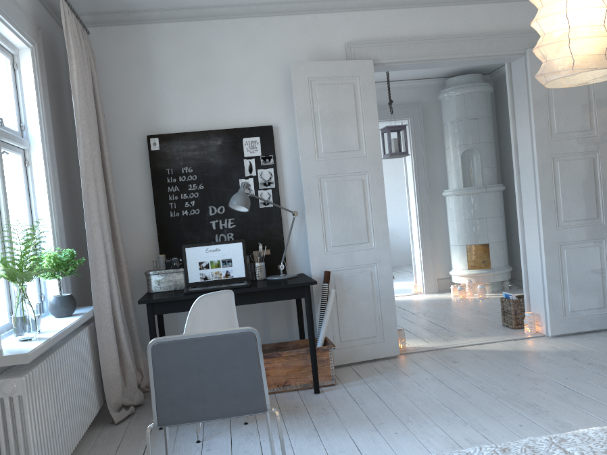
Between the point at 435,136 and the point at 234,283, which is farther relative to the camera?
the point at 435,136

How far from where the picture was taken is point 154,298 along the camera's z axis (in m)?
3.82

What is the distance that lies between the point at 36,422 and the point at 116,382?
128cm

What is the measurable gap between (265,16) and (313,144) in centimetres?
107

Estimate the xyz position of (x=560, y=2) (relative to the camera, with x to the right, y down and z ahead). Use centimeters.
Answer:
(90, -79, 214)

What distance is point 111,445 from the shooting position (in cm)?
336

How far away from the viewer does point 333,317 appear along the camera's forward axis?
4594mm

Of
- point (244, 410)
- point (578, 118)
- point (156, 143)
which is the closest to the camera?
point (244, 410)

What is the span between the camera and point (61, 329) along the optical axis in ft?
9.60

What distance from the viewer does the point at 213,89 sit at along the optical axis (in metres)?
4.60

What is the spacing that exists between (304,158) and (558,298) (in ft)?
7.80

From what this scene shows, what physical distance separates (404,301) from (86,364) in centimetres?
477

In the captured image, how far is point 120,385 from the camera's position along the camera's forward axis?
3806 mm

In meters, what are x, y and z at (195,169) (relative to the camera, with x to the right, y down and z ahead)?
(-0.82, -0.44, 4.53)

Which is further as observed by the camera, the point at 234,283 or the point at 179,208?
the point at 179,208

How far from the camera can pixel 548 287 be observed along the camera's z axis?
4905mm

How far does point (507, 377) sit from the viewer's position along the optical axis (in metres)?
3.96

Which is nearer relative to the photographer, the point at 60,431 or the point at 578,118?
the point at 60,431

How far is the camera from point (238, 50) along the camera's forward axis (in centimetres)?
463

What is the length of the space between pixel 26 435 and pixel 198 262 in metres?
1.93

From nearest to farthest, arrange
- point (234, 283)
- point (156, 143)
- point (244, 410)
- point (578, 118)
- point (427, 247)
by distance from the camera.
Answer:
point (244, 410), point (234, 283), point (156, 143), point (578, 118), point (427, 247)

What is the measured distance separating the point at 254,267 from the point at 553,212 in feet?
8.15

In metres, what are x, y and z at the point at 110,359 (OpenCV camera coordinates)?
(-1.22, 0.83, 3.74)
